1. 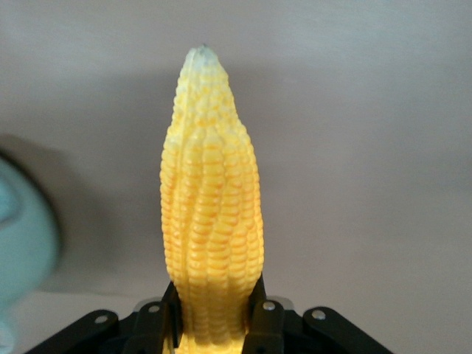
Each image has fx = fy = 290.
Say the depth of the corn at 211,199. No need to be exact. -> approx. 114mm
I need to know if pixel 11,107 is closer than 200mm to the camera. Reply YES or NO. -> NO
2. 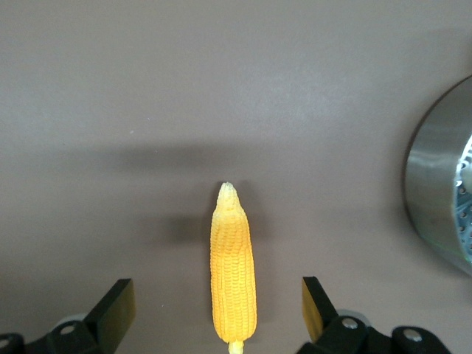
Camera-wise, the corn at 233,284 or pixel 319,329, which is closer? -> pixel 319,329
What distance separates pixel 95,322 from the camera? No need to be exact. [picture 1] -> approx. 104mm
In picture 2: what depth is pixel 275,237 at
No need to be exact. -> approx. 334mm
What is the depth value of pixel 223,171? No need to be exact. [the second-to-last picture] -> approx. 113mm
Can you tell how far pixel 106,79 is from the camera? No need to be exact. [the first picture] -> approx. 310mm
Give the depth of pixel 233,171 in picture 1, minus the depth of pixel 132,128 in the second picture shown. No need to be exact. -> -199mm
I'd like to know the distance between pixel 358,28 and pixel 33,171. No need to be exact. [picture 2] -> approx. 389mm
